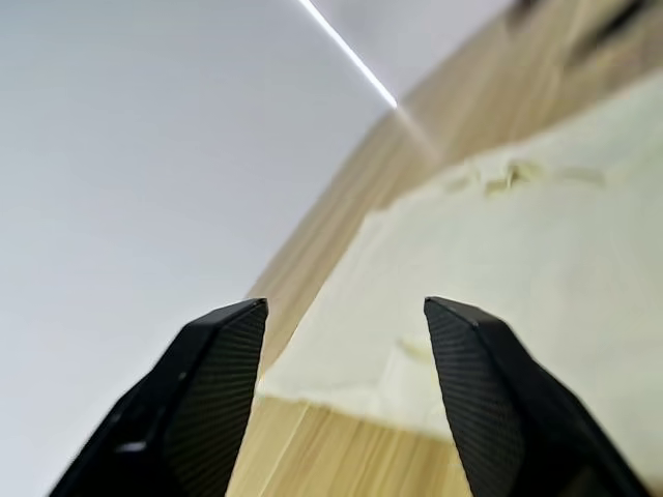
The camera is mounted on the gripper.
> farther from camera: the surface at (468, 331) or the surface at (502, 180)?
My answer is the surface at (502, 180).
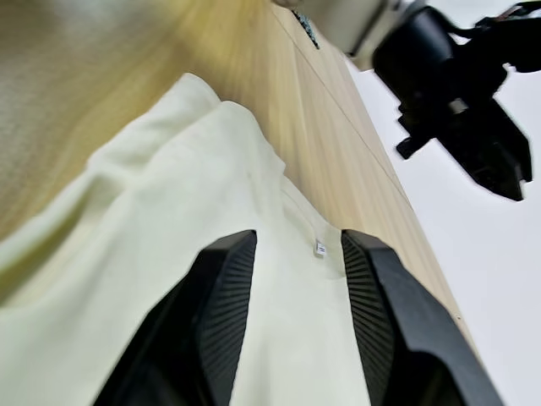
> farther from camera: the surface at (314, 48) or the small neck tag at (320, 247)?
My answer is the surface at (314, 48).
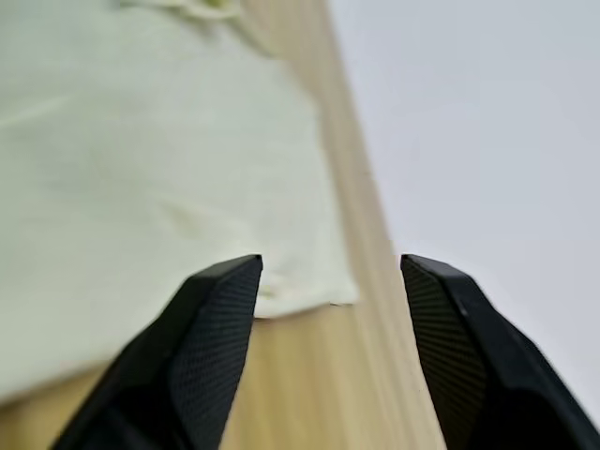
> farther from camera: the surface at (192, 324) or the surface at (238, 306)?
My answer is the surface at (238, 306).
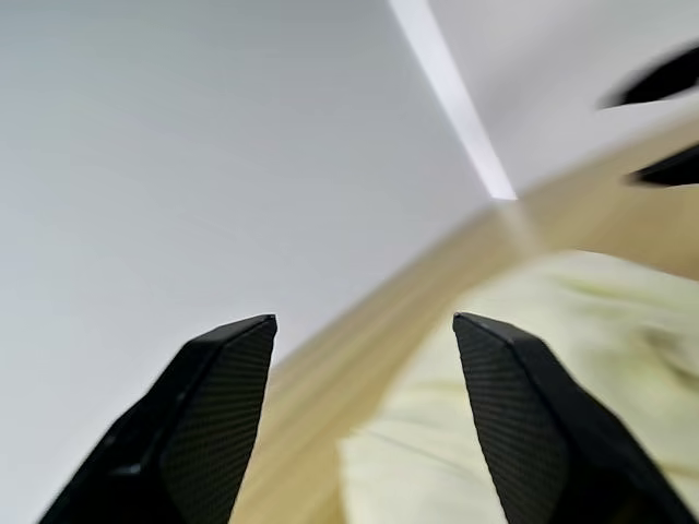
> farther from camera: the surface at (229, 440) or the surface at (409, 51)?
My answer is the surface at (409, 51).
